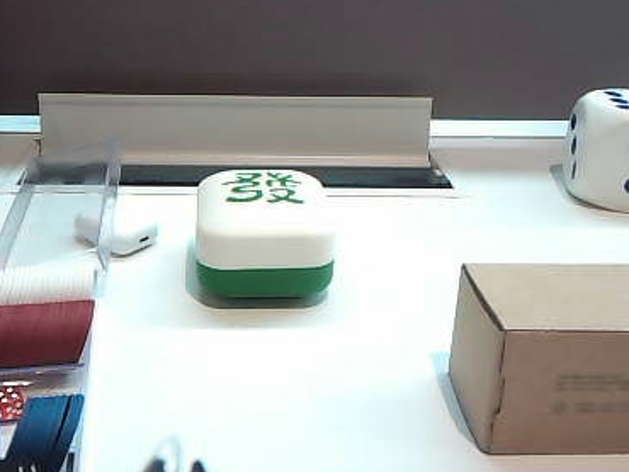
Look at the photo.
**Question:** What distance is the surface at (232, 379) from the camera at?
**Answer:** approx. 0.417 meters

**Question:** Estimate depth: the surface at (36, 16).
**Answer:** approx. 0.689 meters

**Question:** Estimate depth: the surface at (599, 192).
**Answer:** approx. 0.641 meters

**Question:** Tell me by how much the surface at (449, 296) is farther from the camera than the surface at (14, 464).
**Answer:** approx. 0.211 meters

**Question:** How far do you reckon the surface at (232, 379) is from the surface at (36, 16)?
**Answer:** approx. 0.446 meters

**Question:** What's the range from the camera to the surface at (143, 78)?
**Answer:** approx. 0.728 meters

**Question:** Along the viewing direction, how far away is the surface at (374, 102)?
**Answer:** approx. 0.722 meters

